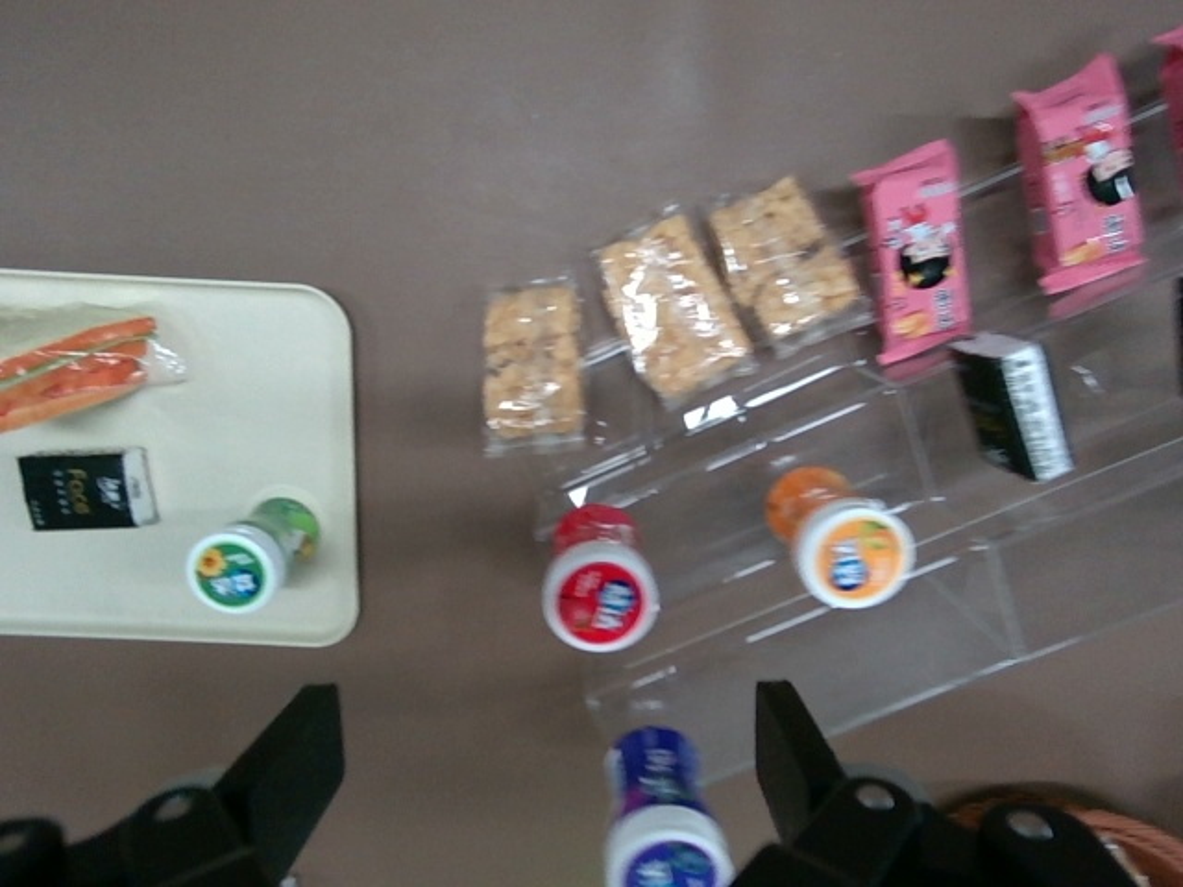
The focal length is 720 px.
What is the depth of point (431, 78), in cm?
45.6
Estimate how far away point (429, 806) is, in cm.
57.7
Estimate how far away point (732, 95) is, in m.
0.461
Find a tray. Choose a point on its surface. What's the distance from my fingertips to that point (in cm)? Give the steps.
Where the fingertips would meet: at (555, 689), depth ≈ 15.5 cm
Tray: at (222, 409), depth ≈ 50.1 cm
Ahead = object depth - fingertip depth = 50.1 - 15.5 = 34.6 cm
Right of the fingertips ≈ -25.7 cm
Down from the fingertips ≈ -7.8 cm
Straight-line distance = √(ahead² + right² + down²) = √(34.6² + (-25.7)² + (-7.8)²) = 43.8 cm
